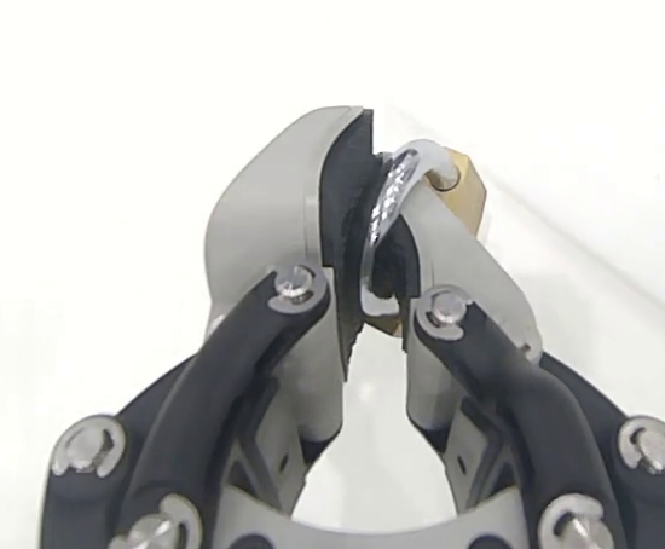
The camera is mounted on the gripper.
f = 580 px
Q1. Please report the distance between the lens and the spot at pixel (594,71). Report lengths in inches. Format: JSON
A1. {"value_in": 7.1}

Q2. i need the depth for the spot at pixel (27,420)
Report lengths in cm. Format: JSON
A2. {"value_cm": 21.8}

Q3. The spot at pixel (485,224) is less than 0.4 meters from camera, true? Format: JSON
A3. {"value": true}

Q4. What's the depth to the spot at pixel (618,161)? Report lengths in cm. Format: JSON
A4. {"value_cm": 17.9}

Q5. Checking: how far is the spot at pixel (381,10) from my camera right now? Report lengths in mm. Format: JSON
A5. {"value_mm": 196}

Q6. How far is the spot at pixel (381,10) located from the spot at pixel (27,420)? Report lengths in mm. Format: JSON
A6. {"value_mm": 191}

